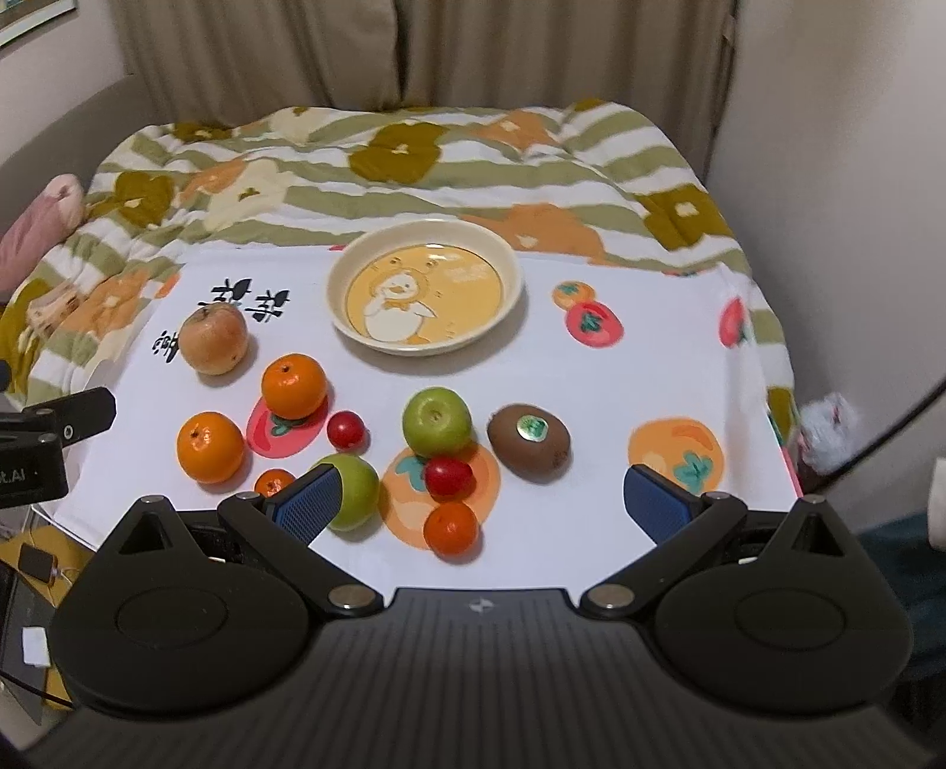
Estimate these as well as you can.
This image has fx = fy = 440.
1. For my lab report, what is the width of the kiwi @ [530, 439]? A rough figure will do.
7 cm
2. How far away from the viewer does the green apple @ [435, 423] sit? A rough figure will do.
31 cm
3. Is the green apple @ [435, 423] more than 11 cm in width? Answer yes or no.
No
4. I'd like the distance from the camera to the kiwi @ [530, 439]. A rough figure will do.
31 cm
